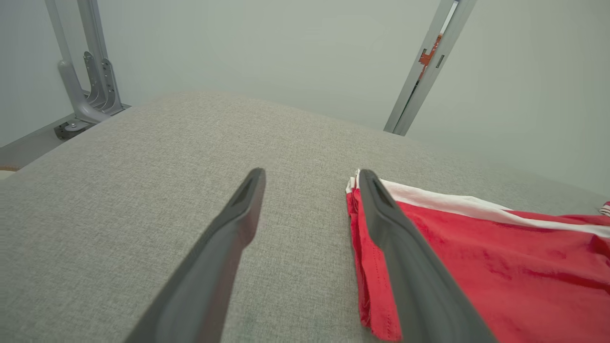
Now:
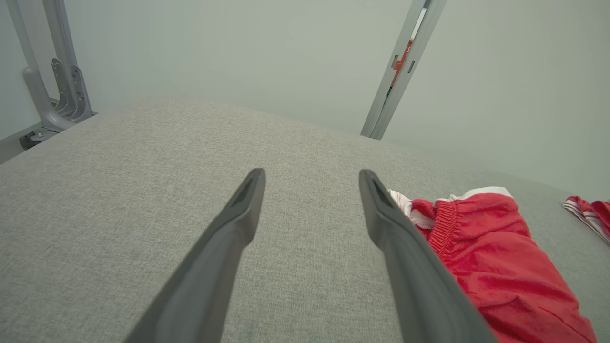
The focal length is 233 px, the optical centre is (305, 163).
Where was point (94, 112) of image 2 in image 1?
[123, 104]
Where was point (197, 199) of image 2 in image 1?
[233, 192]
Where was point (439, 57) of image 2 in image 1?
[471, 51]
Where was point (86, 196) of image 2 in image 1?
[129, 187]
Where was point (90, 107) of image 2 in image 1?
[119, 99]
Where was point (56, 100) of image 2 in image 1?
[88, 92]
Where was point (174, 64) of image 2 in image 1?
[200, 57]
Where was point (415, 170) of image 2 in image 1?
[446, 169]
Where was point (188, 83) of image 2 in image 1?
[213, 77]
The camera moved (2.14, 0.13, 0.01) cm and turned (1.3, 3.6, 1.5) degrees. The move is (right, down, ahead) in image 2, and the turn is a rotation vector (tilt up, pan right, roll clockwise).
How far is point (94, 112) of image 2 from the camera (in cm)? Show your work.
Match in image 1: (123, 104)
Lens distortion: too large to triangulate
Depth ≈ 81.5 cm
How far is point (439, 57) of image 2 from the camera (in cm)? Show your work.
Match in image 1: (471, 51)
Lens distortion: small
Without the rotation = (471, 51) rotated by (-1.3, -3.6, -1.5) degrees = (446, 58)
Parallax in x = 446 - 439 = 7 px, too small to triangulate
Depth ≈ 63.4 cm
